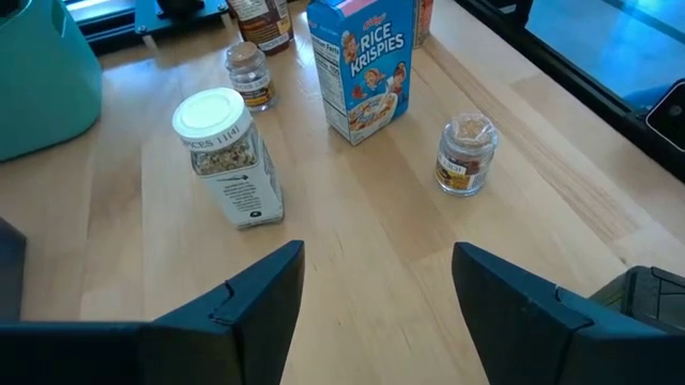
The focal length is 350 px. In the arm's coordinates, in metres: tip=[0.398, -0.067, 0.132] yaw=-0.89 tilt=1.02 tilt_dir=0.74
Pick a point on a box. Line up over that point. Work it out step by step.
Box: pixel (360, 28)
Spot straight below the gripper: (384, 362)
Gap right in the picture ≈ -0.001 m
Gap up in the picture ≈ 0.193 m
Picture right, in the arm's axes = (cos(yaw), sin(yaw)) = (cos(-0.89), sin(-0.89)) = (0.629, -0.777)
Picture up, in the arm's axes = (-sin(yaw), cos(yaw)) = (0.777, 0.629)
Move = gap right * picture right + gap up * picture up = -0.001 * (0.629, -0.777) + 0.193 * (0.777, 0.629) = (0.149, 0.122) m
New position = tip + move = (0.398, -0.067) + (0.149, 0.122) = (0.547, 0.055) m
Distance to move = sqrt(0.149^2 + 0.122^2) = 0.193 m
Lined up before the move (within 0.02 m)? 0.193 >= 0.02, so no
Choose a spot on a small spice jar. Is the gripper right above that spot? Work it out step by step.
Small spice jar: pixel (469, 139)
Spot straight below the gripper: (384, 362)
Gap right in the picture ≈ 0.071 m
Gap up in the picture ≈ 0.130 m
Picture right, in the arm's axes = (cos(yaw), sin(yaw)) = (cos(-0.89), sin(-0.89)) = (0.629, -0.777)
Picture up, in the arm's axes = (-sin(yaw), cos(yaw)) = (0.777, 0.629)
Move = gap right * picture right + gap up * picture up = 0.071 * (0.629, -0.777) + 0.130 * (0.777, 0.629) = (0.146, 0.027) m
New position = tip + move = (0.398, -0.067) + (0.146, 0.027) = (0.544, -0.040) m
Distance to move = sqrt(0.146^2 + 0.027^2) = 0.148 m
Lined up (within 0.02 m)? 0.148 >= 0.02, so no
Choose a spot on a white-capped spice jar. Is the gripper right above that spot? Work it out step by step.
White-capped spice jar: pixel (215, 127)
Spot straight below the gripper: (384, 362)
Gap right in the picture ≈ -0.087 m
Gap up in the picture ≈ 0.102 m
Picture right, in the arm's axes = (cos(yaw), sin(yaw)) = (cos(-0.89), sin(-0.89)) = (0.629, -0.777)
Picture up, in the arm's axes = (-sin(yaw), cos(yaw)) = (0.777, 0.629)
Move = gap right * picture right + gap up * picture up = -0.087 * (0.629, -0.777) + 0.102 * (0.777, 0.629) = (0.025, 0.132) m
New position = tip + move = (0.398, -0.067) + (0.025, 0.132) = (0.423, 0.065) m
Distance to move = sqrt(0.025^2 + 0.132^2) = 0.134 m
Lined up (within 0.02 m)? 0.134 >= 0.02, so no
